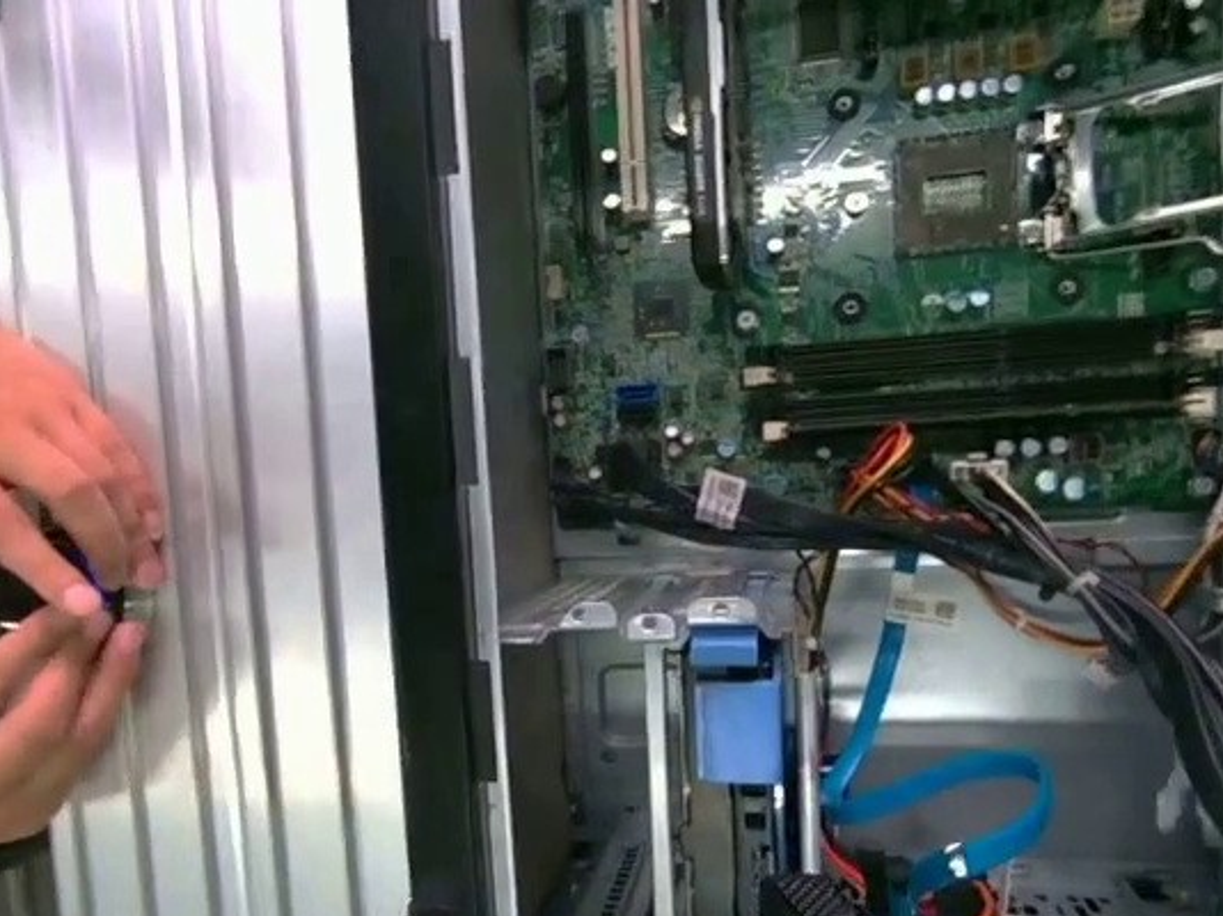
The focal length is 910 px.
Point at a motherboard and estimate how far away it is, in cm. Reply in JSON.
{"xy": [795, 250], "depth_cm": 34.7}
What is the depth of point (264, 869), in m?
0.45
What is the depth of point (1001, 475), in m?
0.32
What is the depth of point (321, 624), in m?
0.43
